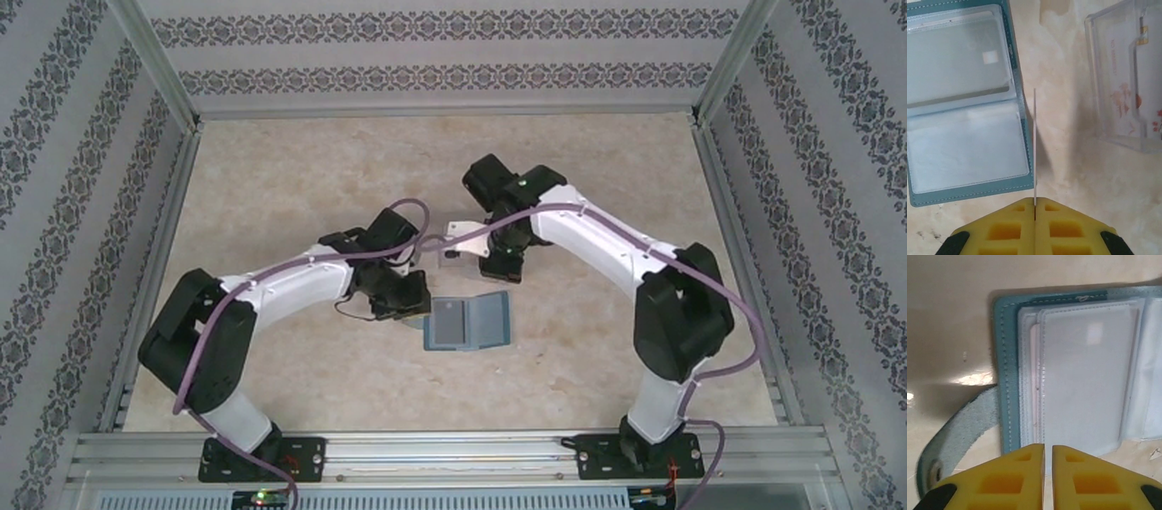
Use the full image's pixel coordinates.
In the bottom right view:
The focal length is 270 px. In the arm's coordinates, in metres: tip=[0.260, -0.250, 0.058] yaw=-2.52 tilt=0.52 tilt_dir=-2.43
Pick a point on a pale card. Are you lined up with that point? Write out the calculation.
Pale card: pixel (1084, 378)
Where the gripper would land: (1009, 405)
Gap right in the image: about 0.037 m
Gap up in the image: about 0.008 m
Image right, in the arm's axes = (cos(yaw), sin(yaw)) = (cos(-2.52), sin(-2.52)) = (-0.813, -0.582)
Image up, in the arm's axes = (-sin(yaw), cos(yaw)) = (0.582, -0.813)
Move = gap right * image right + gap up * image up = 0.037 * (-0.813, -0.582) + 0.008 * (0.582, -0.813) = (-0.025, -0.028) m
New position = tip + move = (0.260, -0.250) + (-0.025, -0.028) = (0.235, -0.278) m
Length of the move = sqrt((-0.025)^2 + (-0.028)^2) = 0.038 m
Lined up (within 0.02 m)? 0.038 >= 0.02, so no
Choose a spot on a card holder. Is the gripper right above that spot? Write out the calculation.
Card holder: pixel (1005, 365)
Where the gripper would land: (1009, 405)
Gap right in the image: about 0.001 m
Gap up in the image: about 0.020 m
Image right, in the arm's axes = (cos(yaw), sin(yaw)) = (cos(-2.52), sin(-2.52)) = (-0.813, -0.582)
Image up, in the arm's axes = (-sin(yaw), cos(yaw)) = (0.582, -0.813)
Move = gap right * image right + gap up * image up = 0.001 * (-0.813, -0.582) + 0.020 * (0.582, -0.813) = (0.011, -0.017) m
New position = tip + move = (0.260, -0.250) + (0.011, -0.017) = (0.271, -0.267) m
Length of the move = sqrt(0.011^2 + (-0.017)^2) = 0.02025 m
Lined up (within 0.02 m)? 0.02025 >= 0.02, so no
